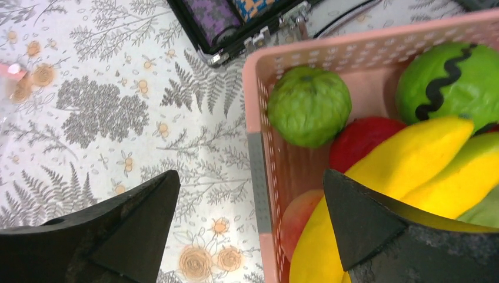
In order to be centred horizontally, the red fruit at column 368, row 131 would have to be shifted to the left.
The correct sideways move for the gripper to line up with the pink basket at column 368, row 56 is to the right.
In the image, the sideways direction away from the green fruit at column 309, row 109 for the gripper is left.
